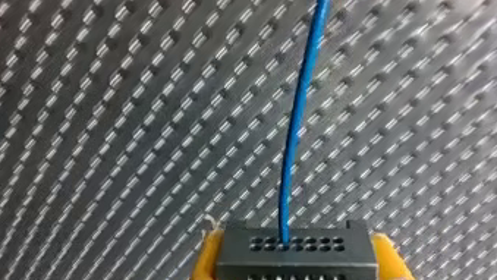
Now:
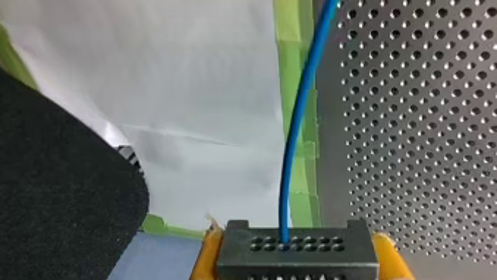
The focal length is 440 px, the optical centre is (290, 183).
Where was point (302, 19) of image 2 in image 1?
out of view
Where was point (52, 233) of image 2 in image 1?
out of view
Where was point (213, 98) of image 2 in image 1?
out of view
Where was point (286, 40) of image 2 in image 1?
out of view
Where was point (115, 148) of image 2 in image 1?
out of view
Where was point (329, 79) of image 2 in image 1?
out of view
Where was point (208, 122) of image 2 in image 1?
out of view
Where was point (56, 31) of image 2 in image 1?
out of view
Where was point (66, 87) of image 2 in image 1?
out of view
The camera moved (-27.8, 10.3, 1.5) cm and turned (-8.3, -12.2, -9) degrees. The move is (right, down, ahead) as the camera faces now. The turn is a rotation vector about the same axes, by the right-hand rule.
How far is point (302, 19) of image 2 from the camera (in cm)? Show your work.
In image 1: out of view, so can't triangulate
Depth ≈ 43.2 cm
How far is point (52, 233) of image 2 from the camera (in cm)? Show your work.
In image 1: out of view, so can't triangulate
Depth ≈ 58.7 cm
